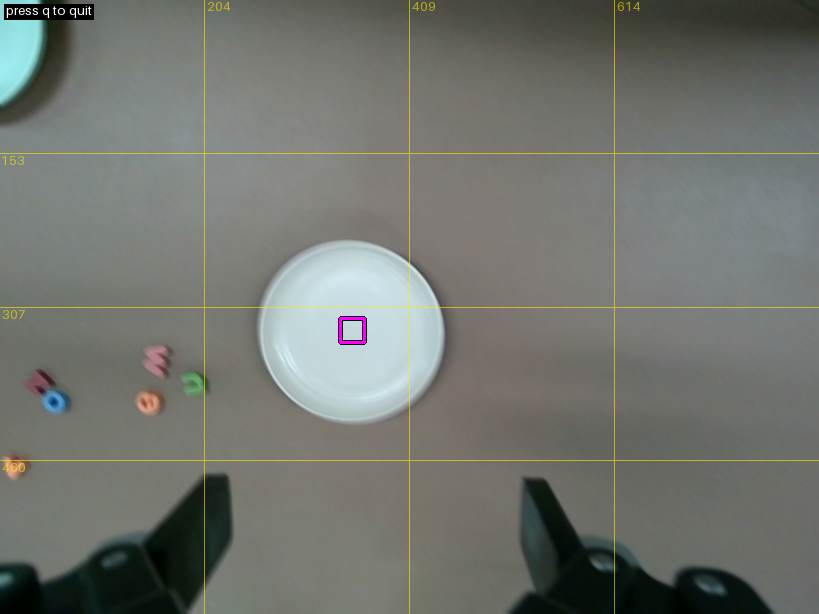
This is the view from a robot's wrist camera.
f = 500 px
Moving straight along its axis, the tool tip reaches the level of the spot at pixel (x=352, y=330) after 0.39 meters.
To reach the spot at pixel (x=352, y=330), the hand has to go left.
